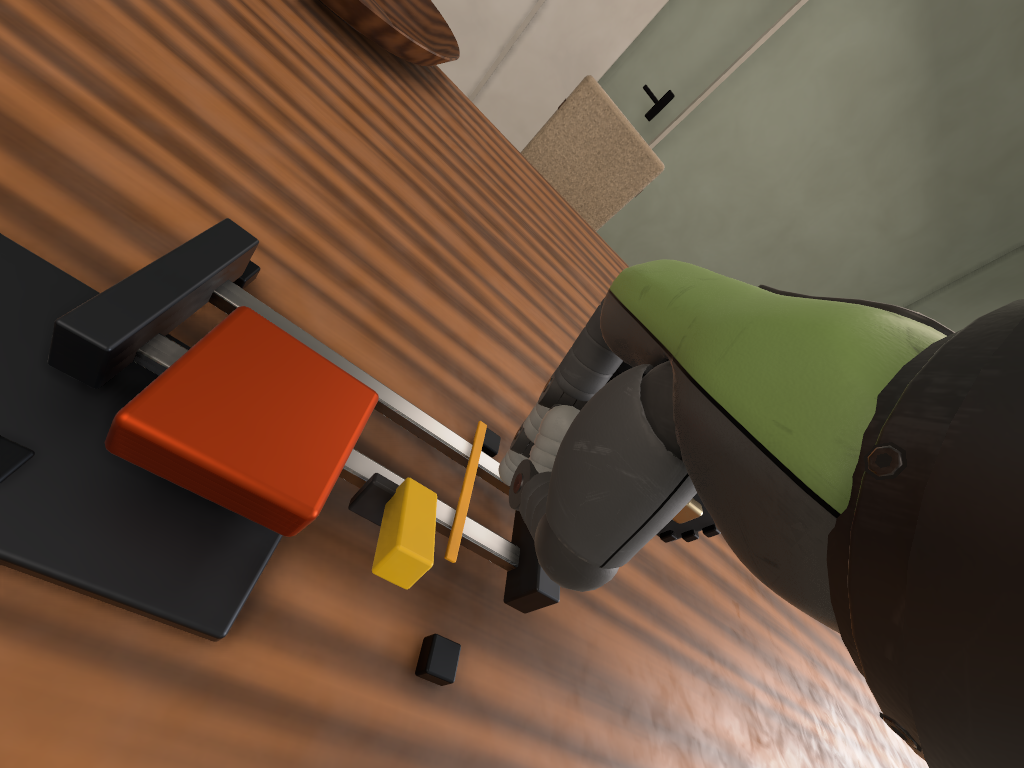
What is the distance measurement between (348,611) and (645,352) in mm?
247

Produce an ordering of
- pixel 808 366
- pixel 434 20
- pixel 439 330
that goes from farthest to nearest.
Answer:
pixel 434 20 > pixel 439 330 > pixel 808 366

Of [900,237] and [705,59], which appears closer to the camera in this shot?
[705,59]

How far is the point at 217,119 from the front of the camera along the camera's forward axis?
1.312 ft

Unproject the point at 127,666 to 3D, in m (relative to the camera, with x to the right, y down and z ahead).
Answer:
(-0.164, 0.120, 0.189)

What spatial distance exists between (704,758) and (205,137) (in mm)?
700

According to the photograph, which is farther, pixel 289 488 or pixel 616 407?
pixel 289 488

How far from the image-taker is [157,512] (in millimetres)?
213

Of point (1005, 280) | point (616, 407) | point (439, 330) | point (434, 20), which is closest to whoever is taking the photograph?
point (616, 407)

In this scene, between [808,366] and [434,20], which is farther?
[434,20]

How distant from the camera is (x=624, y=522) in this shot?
93 millimetres

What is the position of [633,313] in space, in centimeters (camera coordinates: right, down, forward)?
(3.0, -1.7, 11.0)

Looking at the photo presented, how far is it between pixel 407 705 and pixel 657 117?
10.619 ft

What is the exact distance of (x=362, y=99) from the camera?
2.031 feet

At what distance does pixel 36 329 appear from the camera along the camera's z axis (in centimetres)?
21.8

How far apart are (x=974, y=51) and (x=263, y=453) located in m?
3.84

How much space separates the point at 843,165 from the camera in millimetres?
2787

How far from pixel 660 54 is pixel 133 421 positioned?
10.501 feet

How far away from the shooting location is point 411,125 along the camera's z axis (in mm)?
687

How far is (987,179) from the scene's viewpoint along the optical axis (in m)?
2.74

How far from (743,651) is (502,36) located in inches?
118.72

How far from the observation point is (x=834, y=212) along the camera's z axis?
2.97 meters

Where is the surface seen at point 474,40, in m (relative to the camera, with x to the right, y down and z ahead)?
(-0.213, -1.950, 2.516)
